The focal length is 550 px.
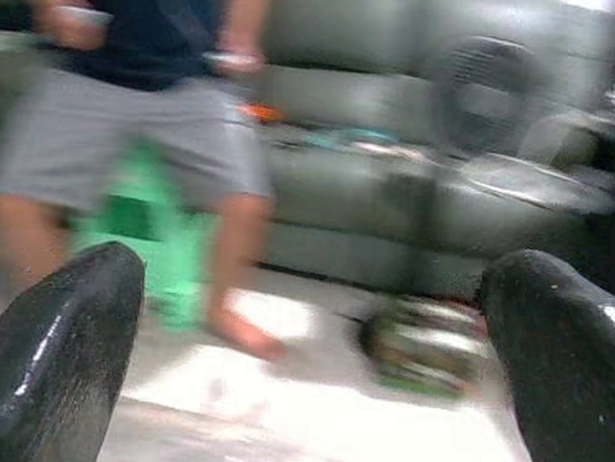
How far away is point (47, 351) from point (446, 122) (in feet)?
3.67

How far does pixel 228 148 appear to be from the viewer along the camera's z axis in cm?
112.7

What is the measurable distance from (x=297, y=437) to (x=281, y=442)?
0.125 feet

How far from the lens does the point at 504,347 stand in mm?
99

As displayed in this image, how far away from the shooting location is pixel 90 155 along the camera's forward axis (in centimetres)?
111.5

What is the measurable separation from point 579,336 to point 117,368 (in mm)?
69

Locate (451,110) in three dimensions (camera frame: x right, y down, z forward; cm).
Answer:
(28.4, -23.8, 110.7)

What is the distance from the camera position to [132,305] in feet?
0.32

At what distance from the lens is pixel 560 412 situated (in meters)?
0.08

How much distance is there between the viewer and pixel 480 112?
1110 millimetres

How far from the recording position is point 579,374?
7.6cm

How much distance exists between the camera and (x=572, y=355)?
0.253 ft

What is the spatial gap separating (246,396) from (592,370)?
1195 millimetres

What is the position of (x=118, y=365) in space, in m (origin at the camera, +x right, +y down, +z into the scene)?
(-0.031, 0.022, 0.087)

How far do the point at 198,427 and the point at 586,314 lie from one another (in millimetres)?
1138

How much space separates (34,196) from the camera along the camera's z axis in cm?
106.5

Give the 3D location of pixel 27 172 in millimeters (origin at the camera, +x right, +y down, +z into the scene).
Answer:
(-558, -117, 1048)
